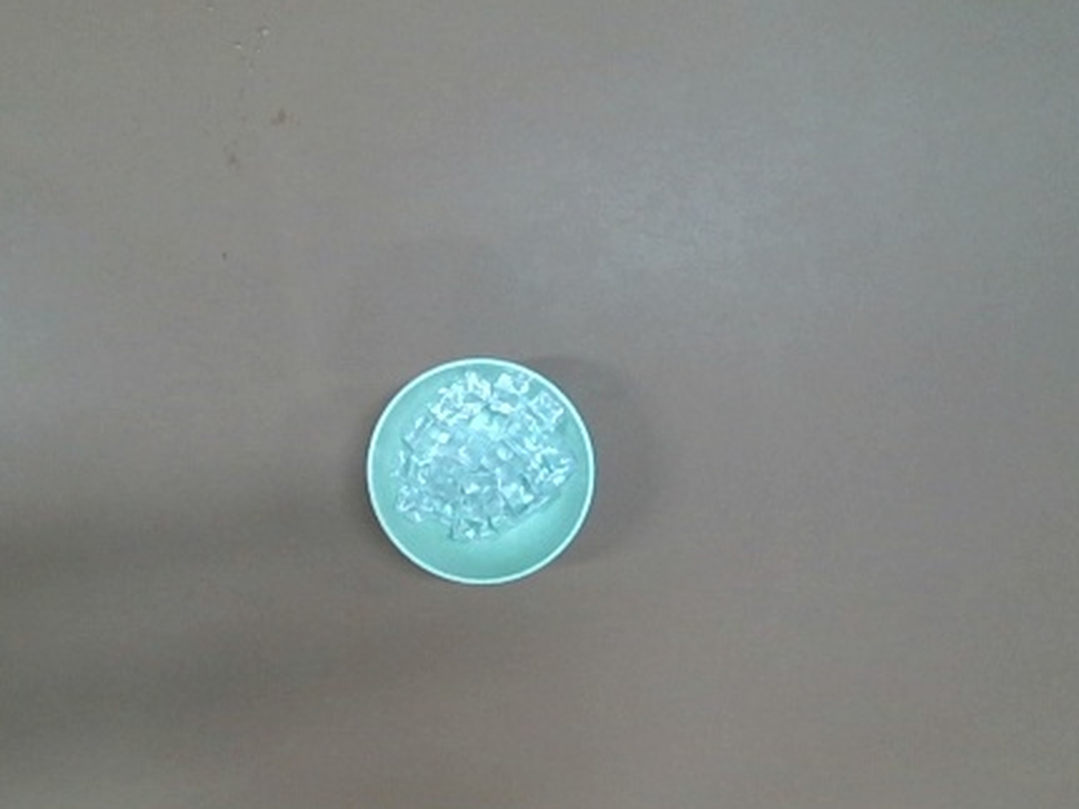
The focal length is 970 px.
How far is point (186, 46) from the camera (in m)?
0.581
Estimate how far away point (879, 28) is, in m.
0.573
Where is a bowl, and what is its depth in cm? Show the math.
Pixel: (389, 494)
Edges: (366, 472), (594, 472)
Size in the image = 594 - 366 = 228 px
True size ~ 13.7 cm
Depth = focal length * true size / size in the image = 970 * 13.7 / 228 = 58.3 cm
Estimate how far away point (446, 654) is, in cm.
65.1
